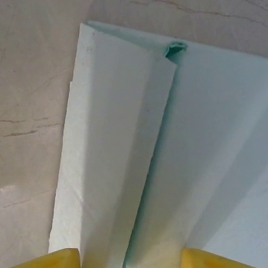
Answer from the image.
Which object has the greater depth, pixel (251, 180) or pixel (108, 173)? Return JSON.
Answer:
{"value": "pixel (251, 180)"}
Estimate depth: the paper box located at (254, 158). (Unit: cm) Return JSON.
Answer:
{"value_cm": 10.4}
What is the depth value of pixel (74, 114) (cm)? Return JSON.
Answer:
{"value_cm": 9.4}
